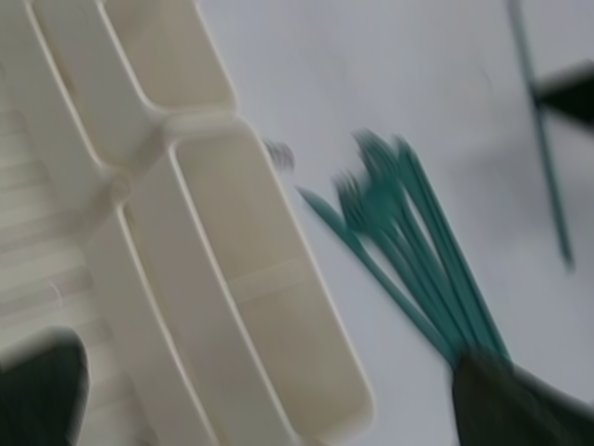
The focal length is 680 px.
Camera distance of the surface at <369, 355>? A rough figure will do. Somewhere near 476 mm.
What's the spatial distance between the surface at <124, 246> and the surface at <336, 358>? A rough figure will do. It's about 98 mm.
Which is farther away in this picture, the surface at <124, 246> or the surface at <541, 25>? I think the surface at <541, 25>.
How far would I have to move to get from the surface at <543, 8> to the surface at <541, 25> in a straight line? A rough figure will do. About 27 mm, straight-line.
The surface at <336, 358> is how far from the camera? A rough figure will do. 263 mm from the camera.
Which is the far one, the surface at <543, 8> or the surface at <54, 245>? The surface at <543, 8> is the more distant one.
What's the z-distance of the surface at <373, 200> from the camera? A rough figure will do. 515 mm or so.
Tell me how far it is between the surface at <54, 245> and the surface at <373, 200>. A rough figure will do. They're about 238 mm apart.
